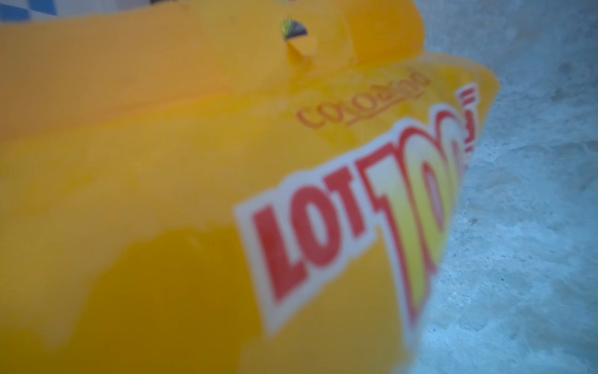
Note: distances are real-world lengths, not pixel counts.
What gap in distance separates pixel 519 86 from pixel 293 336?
183mm

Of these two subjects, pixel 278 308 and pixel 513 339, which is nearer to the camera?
pixel 278 308

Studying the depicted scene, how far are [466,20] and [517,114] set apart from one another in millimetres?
63

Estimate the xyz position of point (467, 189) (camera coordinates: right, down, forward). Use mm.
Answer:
(133, 1, 150)

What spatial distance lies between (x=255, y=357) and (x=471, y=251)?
187mm

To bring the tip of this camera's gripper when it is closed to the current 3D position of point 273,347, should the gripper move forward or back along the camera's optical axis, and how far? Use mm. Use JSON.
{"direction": "back", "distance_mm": 41}

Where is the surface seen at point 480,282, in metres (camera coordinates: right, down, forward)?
(0.156, 0.070, 0.164)

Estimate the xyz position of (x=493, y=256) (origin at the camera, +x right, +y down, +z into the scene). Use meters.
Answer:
(0.158, 0.048, 0.156)

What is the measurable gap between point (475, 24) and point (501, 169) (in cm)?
8.7

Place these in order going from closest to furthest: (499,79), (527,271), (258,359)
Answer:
(258,359) → (499,79) → (527,271)

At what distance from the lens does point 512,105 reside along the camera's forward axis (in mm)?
130

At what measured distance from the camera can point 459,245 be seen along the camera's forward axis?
16.2 cm

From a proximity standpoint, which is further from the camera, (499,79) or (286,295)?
(499,79)

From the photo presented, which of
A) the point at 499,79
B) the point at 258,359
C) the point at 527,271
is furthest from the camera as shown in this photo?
the point at 527,271

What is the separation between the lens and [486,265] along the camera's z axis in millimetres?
160

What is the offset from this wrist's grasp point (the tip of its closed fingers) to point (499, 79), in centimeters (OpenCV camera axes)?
(13.4, -11.2, 3.4)

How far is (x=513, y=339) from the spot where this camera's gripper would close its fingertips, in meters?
0.21

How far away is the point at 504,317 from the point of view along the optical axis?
165mm

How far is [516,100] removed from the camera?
0.422 ft

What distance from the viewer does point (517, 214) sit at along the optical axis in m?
0.14

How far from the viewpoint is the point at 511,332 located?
167mm

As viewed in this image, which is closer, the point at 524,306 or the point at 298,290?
the point at 298,290

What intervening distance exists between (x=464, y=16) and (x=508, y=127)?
0.07 m

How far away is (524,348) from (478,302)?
4.7cm

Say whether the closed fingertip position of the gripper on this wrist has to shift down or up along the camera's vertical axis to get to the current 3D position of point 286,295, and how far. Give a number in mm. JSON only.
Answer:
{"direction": "up", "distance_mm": 23}

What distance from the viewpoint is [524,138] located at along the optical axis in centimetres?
13.2

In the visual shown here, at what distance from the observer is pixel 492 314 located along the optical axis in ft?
0.55
